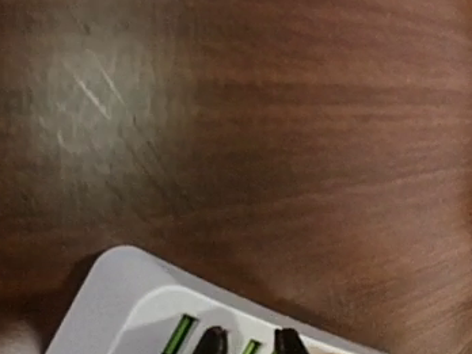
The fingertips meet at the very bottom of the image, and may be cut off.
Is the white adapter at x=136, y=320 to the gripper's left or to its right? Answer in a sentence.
The lateral correction needed for the white adapter at x=136, y=320 is to the left.
